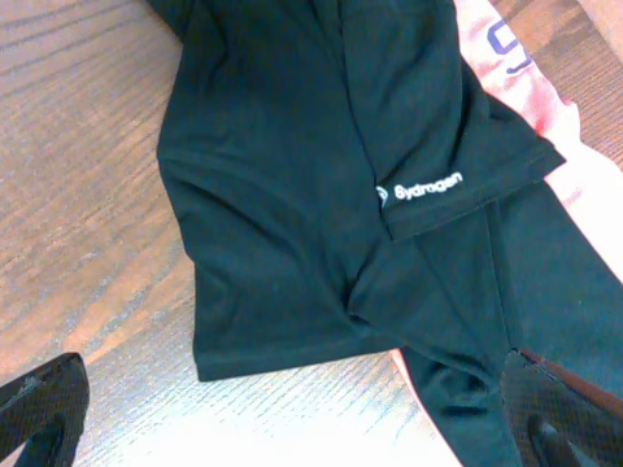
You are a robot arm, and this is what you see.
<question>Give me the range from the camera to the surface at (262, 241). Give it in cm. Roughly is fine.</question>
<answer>30</answer>
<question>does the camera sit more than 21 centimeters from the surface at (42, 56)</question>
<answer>Yes</answer>
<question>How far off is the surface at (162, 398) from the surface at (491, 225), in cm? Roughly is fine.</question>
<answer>27</answer>
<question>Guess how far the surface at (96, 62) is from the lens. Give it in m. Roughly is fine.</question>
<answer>0.30</answer>
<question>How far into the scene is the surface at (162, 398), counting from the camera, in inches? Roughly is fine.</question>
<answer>11</answer>
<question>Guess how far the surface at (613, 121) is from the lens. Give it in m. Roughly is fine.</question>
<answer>0.37</answer>
